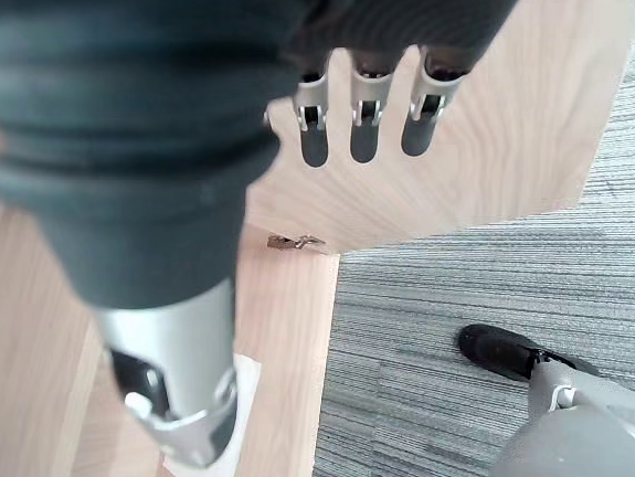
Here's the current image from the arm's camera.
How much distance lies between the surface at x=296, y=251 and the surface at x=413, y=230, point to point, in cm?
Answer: Around 22.1 cm, point to point.
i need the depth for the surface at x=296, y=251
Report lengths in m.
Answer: Its depth is about 0.683 m.
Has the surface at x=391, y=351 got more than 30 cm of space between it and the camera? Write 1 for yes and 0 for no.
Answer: 1
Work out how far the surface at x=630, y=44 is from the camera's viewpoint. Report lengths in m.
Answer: It's roughly 0.210 m from the lens.
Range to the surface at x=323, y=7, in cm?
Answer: 6.3 cm from the camera.
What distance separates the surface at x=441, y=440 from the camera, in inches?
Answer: I'd say 22.4 in.
